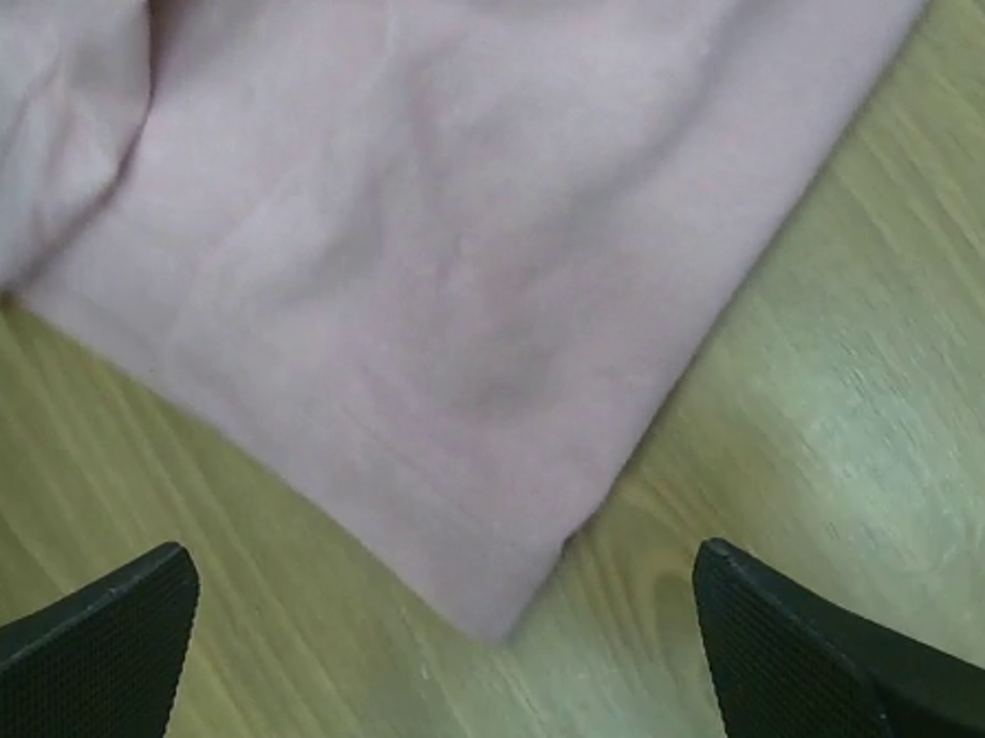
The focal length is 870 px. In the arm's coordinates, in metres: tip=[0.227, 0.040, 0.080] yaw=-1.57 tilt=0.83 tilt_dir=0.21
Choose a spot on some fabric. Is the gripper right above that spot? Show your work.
Fabric: pixel (410, 190)
Spot straight below the gripper: (511, 508)
Offset right in the picture ≈ -0.024 m
Offset up in the picture ≈ 0.080 m
Picture right, in the arm's axes = (cos(yaw), sin(yaw)) = (cos(-1.57), sin(-1.57)) = (0.001, -1.000)
Picture up, in the arm's axes = (-sin(yaw), cos(yaw)) = (1.000, 0.001)
Move = offset right * picture right + offset up * picture up = -0.024 * (0.001, -1.000) + 0.080 * (1.000, 0.001) = (0.080, 0.024) m
New position = tip + move = (0.227, 0.040) + (0.080, 0.024) = (0.307, 0.064) m
Distance to move = sqrt(0.080^2 + 0.024^2) = 0.084 m
Lined up (within 0.02 m)? 0.084 >= 0.02, so no
